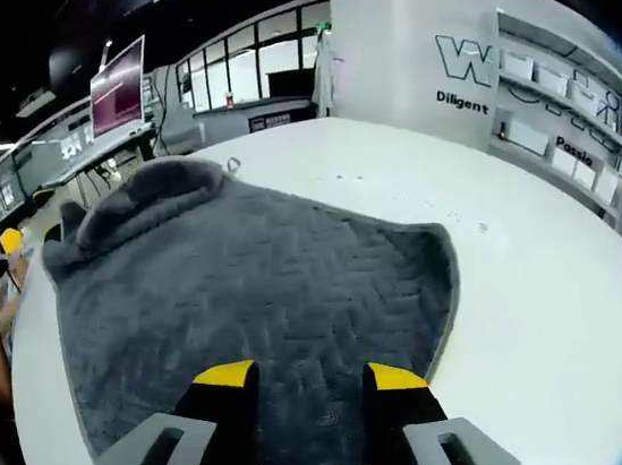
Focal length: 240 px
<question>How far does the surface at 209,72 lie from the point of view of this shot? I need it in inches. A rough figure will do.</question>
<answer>174 inches</answer>
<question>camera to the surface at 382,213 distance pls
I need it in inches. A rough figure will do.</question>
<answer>11 inches</answer>
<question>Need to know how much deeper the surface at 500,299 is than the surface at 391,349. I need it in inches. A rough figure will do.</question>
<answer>1 inch</answer>
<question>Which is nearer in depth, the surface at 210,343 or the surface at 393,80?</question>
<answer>the surface at 210,343</answer>
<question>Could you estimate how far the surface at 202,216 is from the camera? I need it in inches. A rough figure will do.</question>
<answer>11 inches</answer>
